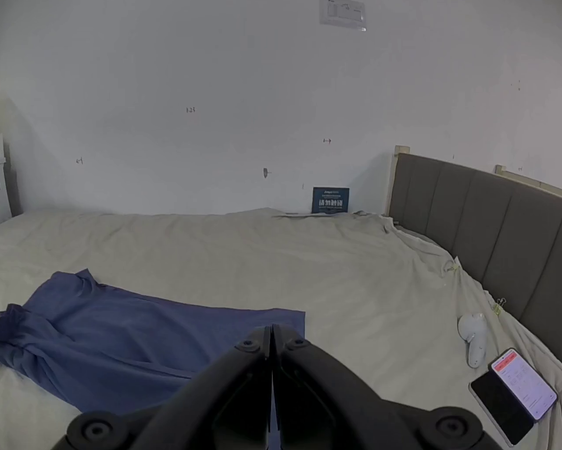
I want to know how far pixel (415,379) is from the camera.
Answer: 32.0 cm.
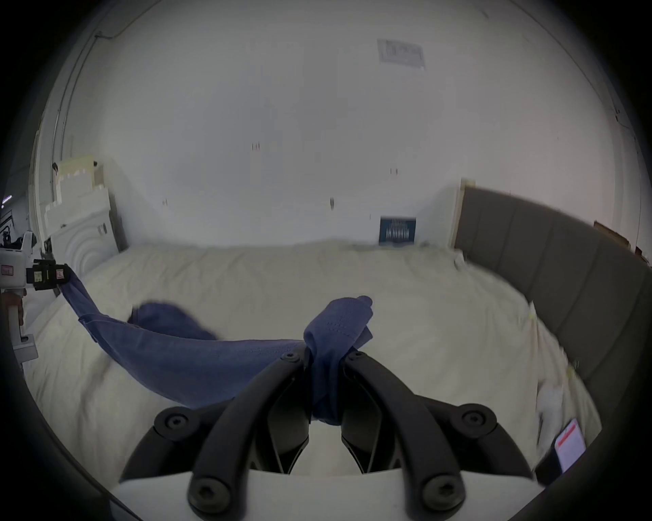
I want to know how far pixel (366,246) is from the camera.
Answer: 83.4 cm.
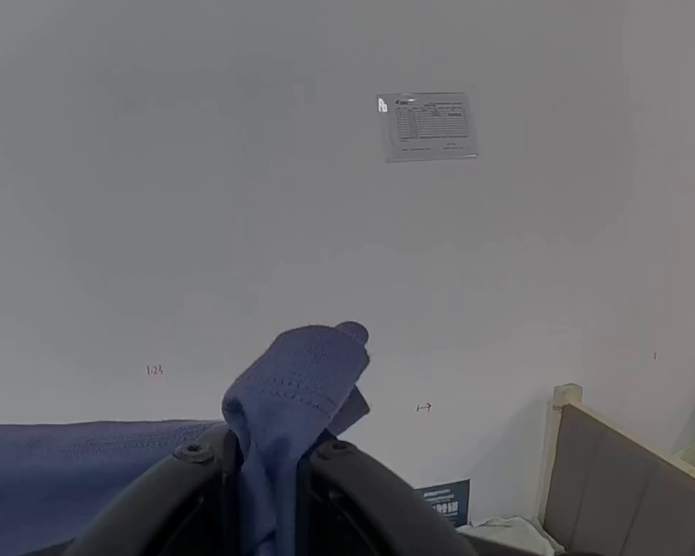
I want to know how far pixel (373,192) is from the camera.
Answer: 89.0 cm.
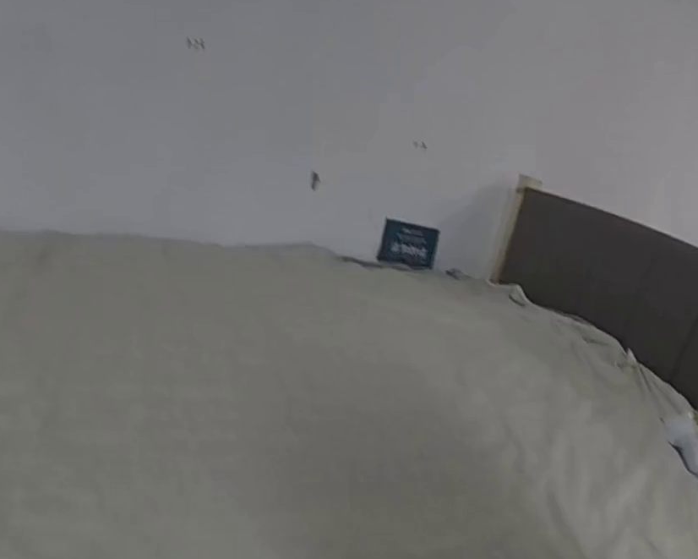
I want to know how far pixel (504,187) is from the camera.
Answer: 143.9 cm.
